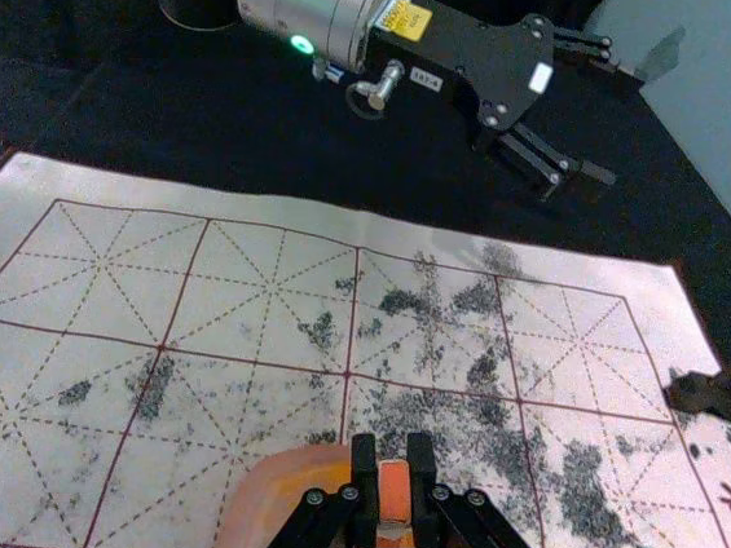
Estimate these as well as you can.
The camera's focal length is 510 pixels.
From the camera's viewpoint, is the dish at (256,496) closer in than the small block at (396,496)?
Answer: no
